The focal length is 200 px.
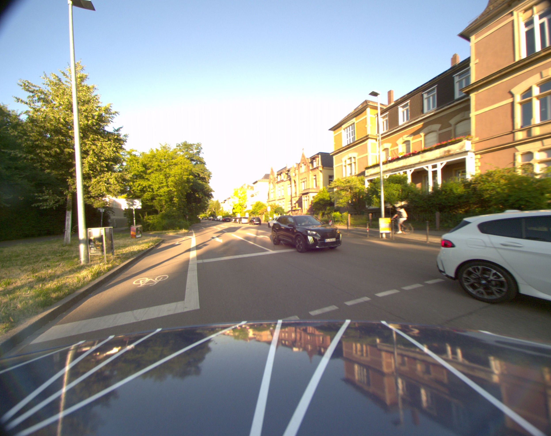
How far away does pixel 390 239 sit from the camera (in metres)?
11.6

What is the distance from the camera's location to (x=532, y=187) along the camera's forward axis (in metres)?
8.95

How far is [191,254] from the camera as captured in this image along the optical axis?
9.79 meters

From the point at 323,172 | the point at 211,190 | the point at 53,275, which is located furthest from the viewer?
the point at 211,190

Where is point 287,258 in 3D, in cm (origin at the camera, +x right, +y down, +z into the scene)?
(47, 154, 773)

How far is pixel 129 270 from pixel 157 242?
24.2ft

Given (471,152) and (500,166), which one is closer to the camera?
(500,166)

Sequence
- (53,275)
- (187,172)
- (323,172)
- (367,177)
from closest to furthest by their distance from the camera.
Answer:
(53,275), (367,177), (187,172), (323,172)

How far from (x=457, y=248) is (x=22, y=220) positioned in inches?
1223

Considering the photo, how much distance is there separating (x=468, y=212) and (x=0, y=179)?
110 ft

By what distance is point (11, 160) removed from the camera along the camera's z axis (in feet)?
55.9

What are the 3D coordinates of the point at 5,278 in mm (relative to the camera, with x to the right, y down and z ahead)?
(-7532, 1679, 5788)

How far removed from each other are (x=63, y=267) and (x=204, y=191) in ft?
120

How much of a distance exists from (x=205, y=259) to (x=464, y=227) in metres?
8.14

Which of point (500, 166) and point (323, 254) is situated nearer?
point (323, 254)

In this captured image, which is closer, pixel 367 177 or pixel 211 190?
pixel 367 177

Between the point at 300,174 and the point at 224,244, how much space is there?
32.9m

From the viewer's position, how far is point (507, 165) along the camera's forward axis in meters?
11.6

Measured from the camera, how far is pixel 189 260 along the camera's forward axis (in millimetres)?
8448

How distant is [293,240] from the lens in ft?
27.7

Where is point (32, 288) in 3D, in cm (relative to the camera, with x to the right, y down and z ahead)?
(-591, 172, 502)

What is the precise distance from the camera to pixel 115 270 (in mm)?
6790

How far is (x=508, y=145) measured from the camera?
13.2m
